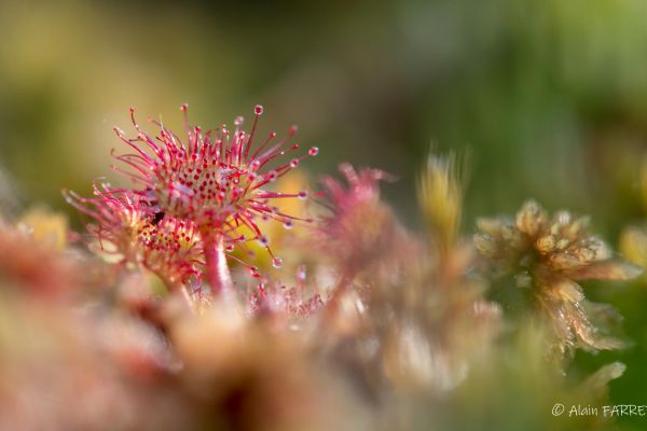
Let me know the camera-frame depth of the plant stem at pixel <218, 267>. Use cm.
9.8cm.

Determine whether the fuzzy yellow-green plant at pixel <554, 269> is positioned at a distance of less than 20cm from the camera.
Yep.

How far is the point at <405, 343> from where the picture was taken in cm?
8.3cm.

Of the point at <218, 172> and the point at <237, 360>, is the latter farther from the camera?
Nope.

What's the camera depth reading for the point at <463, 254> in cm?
9.5cm.

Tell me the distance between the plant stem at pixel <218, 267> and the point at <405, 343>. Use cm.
2.0cm.

